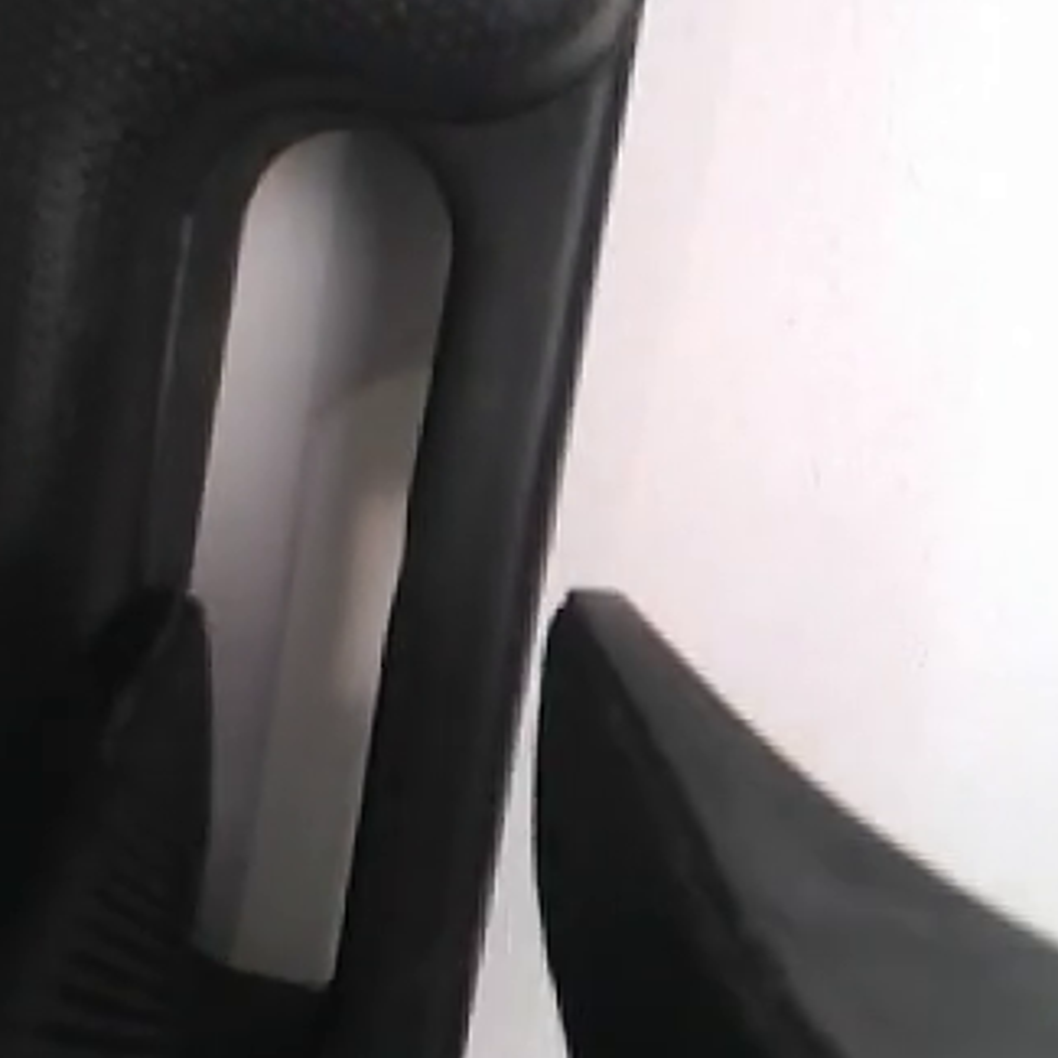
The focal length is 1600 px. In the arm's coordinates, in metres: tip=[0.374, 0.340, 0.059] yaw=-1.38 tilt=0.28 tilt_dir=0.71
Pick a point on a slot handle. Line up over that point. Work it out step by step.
Slot handle: pixel (330, 538)
Going straight down, the gripper lands at: (408, 660)
Gap right in the image: about -0.012 m
Gap up in the image: about 0.001 m
Image right, in the arm's axes = (cos(yaw), sin(yaw)) = (cos(-1.38), sin(-1.38)) = (0.190, -0.982)
Image up, in the arm's axes = (-sin(yaw), cos(yaw)) = (0.982, 0.190)
Move = gap right * image right + gap up * image up = -0.012 * (0.190, -0.982) + 0.001 * (0.982, 0.190) = (-0.001, 0.012) m
Goal = tip + move = (0.374, 0.340) + (-0.001, 0.012) = (0.373, 0.352) m
Distance to move = sqrt((-0.001)^2 + 0.012^2) = 0.012 m
Already lined up (within 0.02 m)? 0.012 < 0.02, so yes
